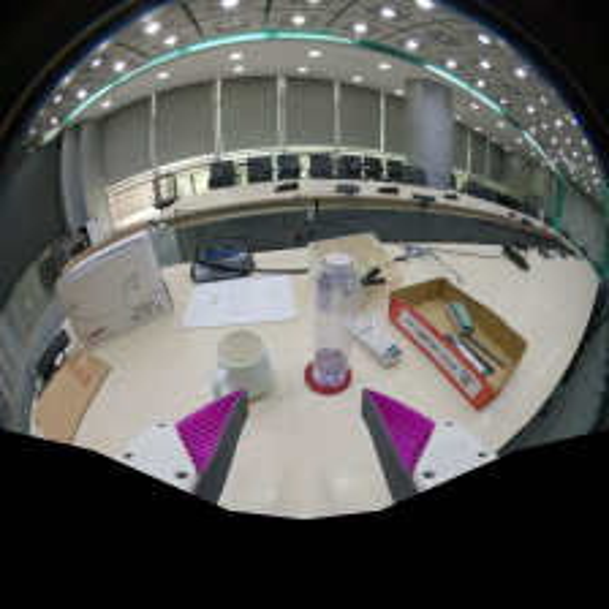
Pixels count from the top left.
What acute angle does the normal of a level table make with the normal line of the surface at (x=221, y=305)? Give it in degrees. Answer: About 0 deg.
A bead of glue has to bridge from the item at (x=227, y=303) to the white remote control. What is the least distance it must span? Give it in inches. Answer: About 5.8 inches.
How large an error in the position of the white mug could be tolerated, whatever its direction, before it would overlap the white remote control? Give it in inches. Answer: About 7.7 inches.
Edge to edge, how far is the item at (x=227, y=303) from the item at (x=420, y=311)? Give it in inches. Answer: About 8.8 inches.
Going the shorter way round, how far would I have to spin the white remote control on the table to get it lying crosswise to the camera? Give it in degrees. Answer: About 53 deg.
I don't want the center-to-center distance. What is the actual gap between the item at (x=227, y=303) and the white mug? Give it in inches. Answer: About 5.6 inches.
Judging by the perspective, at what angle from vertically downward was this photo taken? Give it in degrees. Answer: About 52 deg.
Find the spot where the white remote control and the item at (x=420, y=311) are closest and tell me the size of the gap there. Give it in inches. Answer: About 2.1 inches.
